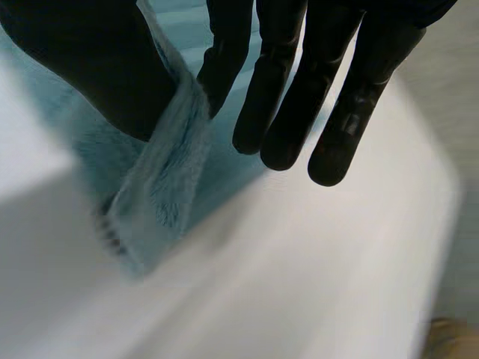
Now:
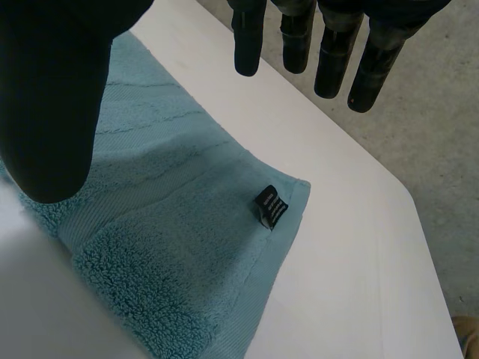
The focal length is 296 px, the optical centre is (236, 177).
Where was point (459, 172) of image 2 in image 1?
out of view
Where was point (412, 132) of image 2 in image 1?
out of view
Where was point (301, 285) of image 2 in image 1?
[269, 242]
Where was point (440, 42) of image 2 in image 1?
out of view
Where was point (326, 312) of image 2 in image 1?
[283, 270]
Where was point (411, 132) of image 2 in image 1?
out of view
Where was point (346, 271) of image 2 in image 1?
[326, 243]
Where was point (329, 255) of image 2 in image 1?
[314, 224]
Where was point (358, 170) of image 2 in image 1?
[402, 149]
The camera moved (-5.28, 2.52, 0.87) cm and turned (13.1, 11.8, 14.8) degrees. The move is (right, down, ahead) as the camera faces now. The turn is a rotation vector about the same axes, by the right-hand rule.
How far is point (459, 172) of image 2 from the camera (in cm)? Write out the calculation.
In image 1: out of view, so can't triangulate
Depth by eye ~ 61.7 cm
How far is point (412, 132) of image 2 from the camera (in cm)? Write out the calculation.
In image 1: out of view, so can't triangulate
Depth by eye ~ 61.8 cm
